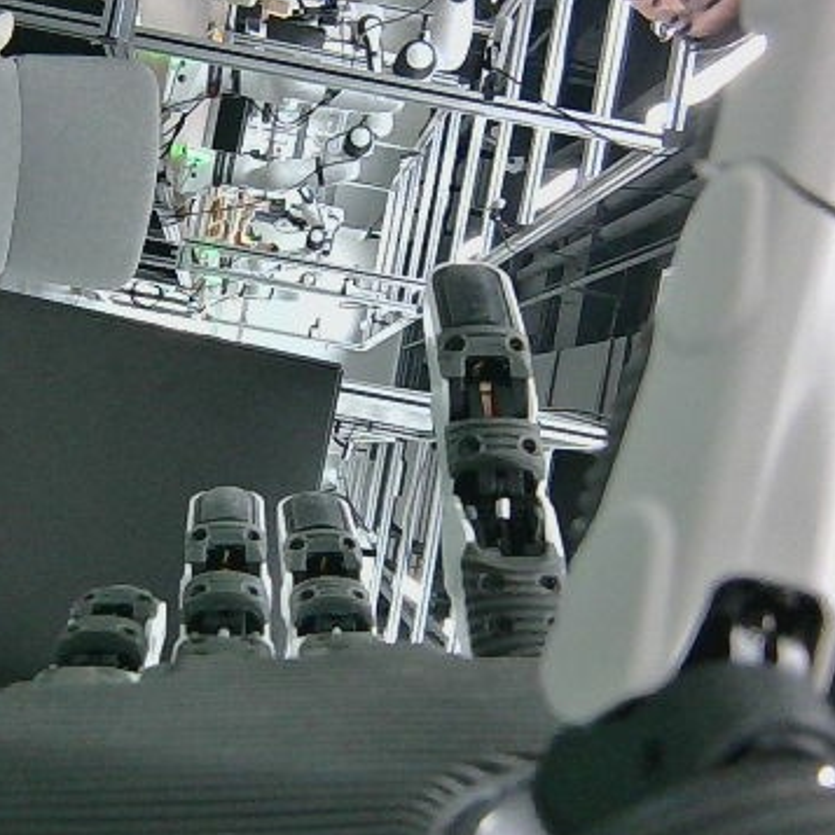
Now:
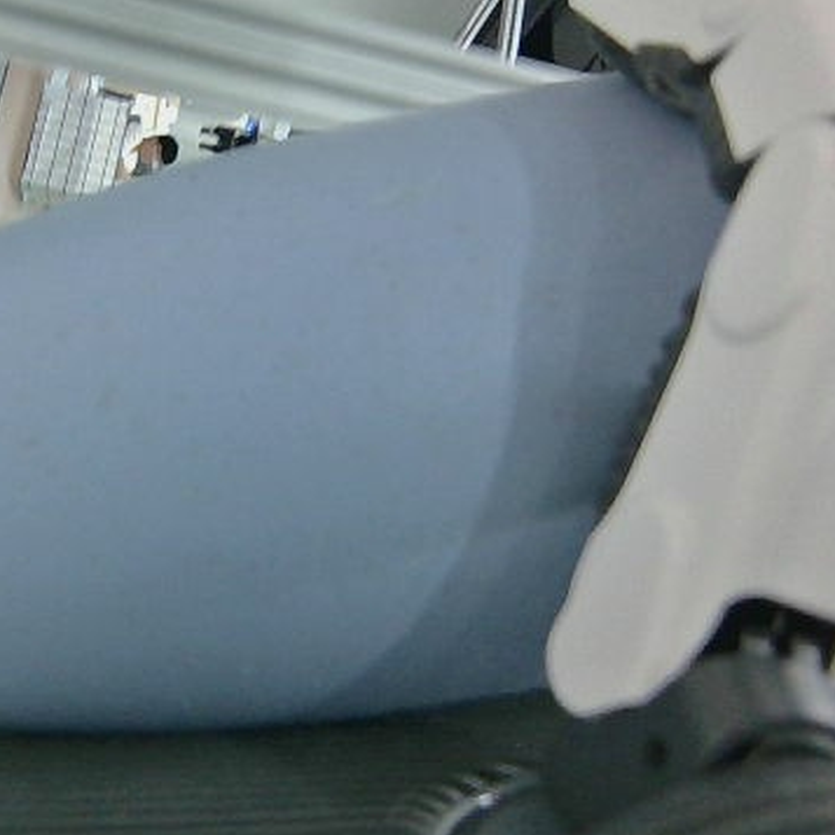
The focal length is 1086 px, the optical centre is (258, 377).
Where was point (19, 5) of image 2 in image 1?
out of view
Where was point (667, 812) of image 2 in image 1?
on the gripper
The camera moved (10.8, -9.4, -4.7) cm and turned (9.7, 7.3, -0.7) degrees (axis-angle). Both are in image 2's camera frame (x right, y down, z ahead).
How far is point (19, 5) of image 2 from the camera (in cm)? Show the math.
Match in image 1: out of view, so can't triangulate
Estimated depth ~ 57.9 cm
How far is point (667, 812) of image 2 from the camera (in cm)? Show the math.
Match in image 1: it moves with the camera, so can't triangulate
Estimated depth ~ 9.4 cm
